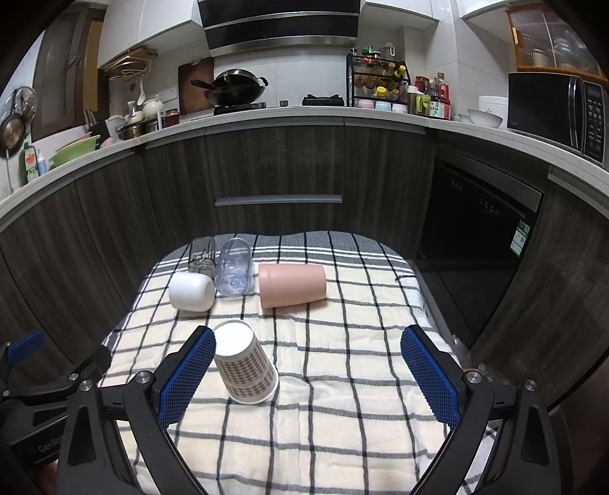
Prompt: First claim: the pink cup @ [286, 284] is nearer the camera than the paper cup @ [250, 377]. Second claim: the paper cup @ [250, 377] is nearer the camera than the pink cup @ [286, 284]. Which is true, the first claim or the second claim?
Response: The second claim

Prompt: If both were the same real size, which would look bigger in the photo: the pink cup @ [286, 284] or the paper cup @ [250, 377]?
Response: The paper cup

Prompt: If rows were numbered upward starting from the bottom edge, which of the paper cup @ [250, 377] or the pink cup @ [286, 284] would be in a lower-numbered row?
Response: The paper cup

